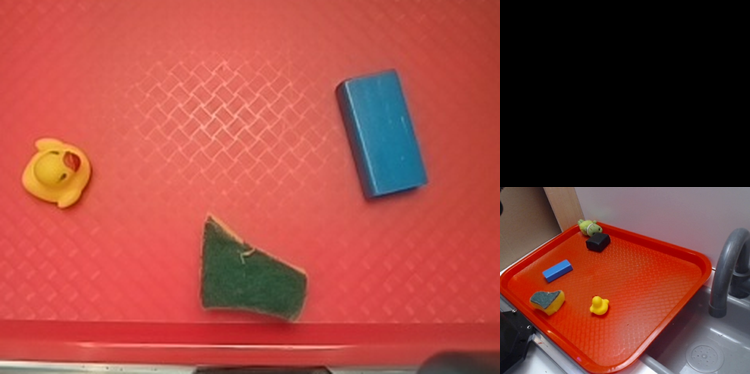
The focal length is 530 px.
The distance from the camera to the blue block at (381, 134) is 267 millimetres.
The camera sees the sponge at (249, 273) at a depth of 241 millimetres.
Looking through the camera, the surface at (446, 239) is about 277 millimetres away.
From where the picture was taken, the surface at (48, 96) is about 272 millimetres away.
